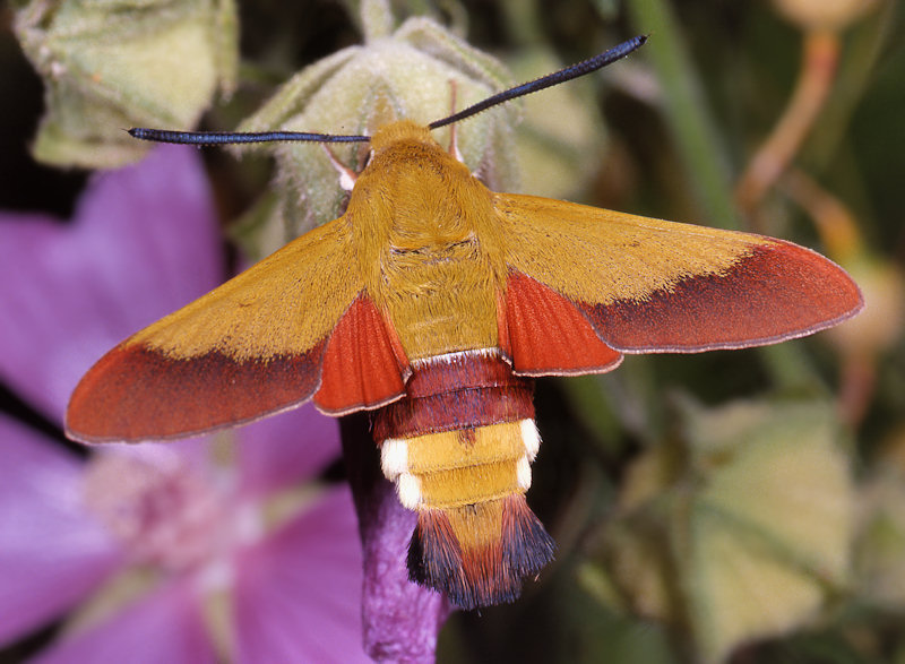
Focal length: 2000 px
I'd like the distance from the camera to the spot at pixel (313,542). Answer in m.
0.135 metres
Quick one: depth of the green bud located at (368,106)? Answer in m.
0.107 metres
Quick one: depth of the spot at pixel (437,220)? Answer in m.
0.102 metres
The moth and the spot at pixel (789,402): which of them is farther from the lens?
The spot at pixel (789,402)
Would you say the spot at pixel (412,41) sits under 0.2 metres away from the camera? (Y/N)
Y
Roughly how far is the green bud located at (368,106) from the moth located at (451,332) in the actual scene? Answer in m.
0.015 metres
